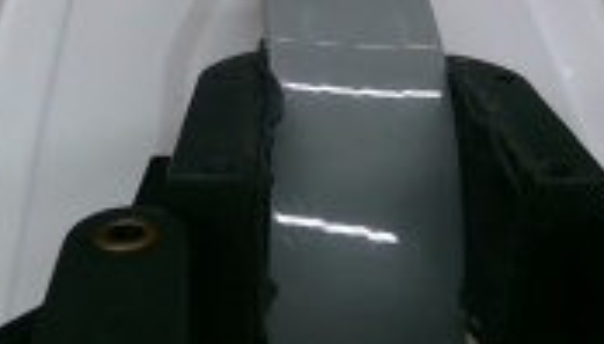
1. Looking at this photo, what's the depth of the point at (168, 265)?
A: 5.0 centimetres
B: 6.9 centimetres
B: 6.9 centimetres
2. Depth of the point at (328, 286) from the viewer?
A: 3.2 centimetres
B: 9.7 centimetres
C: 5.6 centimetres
B: 9.7 centimetres
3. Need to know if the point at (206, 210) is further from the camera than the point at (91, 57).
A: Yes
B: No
B: No
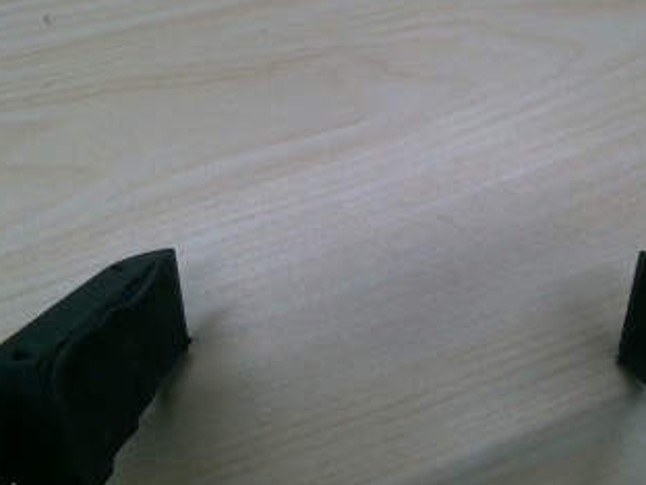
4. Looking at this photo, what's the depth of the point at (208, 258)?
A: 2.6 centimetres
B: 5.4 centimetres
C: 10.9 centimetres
C: 10.9 centimetres
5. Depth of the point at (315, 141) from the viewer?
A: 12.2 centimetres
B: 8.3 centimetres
A: 12.2 centimetres
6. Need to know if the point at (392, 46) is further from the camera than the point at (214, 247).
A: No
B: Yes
B: Yes
